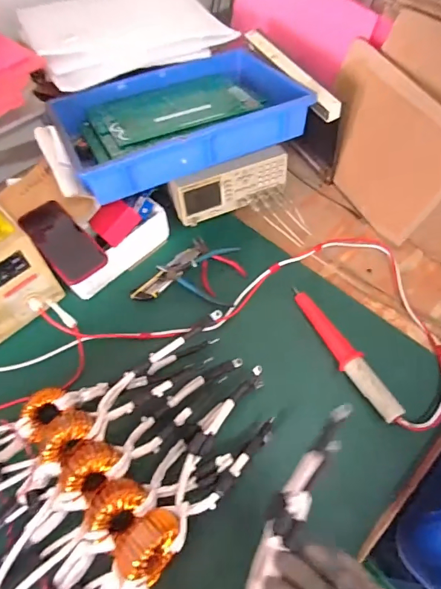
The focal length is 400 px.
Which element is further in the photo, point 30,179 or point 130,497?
point 30,179

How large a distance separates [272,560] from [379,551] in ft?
1.633

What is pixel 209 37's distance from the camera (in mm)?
803

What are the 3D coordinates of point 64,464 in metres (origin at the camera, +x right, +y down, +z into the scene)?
(-0.192, 0.209, 0.490)

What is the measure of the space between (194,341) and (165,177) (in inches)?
10.75

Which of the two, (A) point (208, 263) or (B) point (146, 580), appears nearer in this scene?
(B) point (146, 580)

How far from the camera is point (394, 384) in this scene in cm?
60.8

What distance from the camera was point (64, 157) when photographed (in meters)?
0.623

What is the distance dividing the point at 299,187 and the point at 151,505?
2.158 ft

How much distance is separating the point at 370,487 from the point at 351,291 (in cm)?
32.2

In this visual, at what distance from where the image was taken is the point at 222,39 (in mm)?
807

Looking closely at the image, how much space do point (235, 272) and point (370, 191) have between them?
0.306 m

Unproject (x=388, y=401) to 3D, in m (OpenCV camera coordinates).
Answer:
(0.238, 0.151, 0.564)

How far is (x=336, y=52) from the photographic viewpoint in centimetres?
81.9

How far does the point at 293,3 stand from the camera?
830 millimetres

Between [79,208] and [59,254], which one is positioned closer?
[79,208]

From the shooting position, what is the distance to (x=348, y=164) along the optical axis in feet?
2.581

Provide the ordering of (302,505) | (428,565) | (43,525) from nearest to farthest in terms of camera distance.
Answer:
(302,505) < (43,525) < (428,565)

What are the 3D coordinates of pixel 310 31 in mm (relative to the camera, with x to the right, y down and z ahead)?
(189, -554, 835)

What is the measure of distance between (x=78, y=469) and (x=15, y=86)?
65.1cm

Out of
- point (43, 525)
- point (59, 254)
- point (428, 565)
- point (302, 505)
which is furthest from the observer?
point (59, 254)

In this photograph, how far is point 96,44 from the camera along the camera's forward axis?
0.737 meters

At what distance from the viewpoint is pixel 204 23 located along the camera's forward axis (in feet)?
2.689
